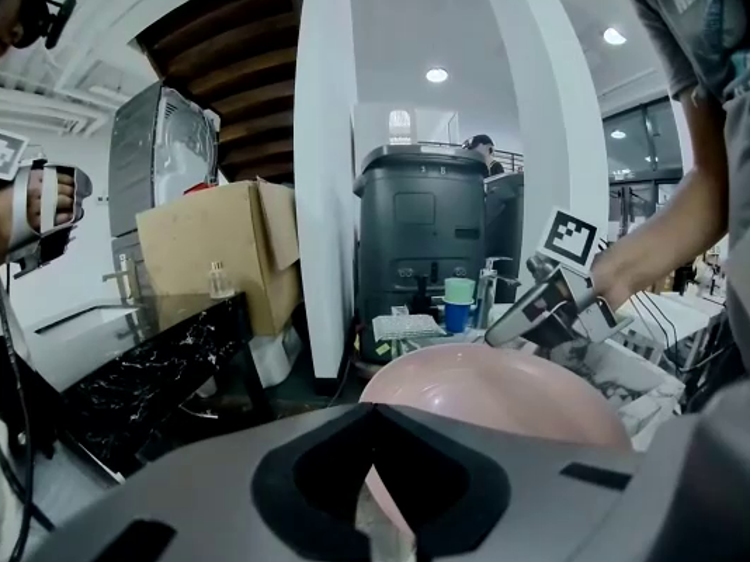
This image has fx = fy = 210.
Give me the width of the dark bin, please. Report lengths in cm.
51.2 cm
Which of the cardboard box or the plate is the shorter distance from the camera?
The plate
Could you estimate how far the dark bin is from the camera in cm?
80.4 cm
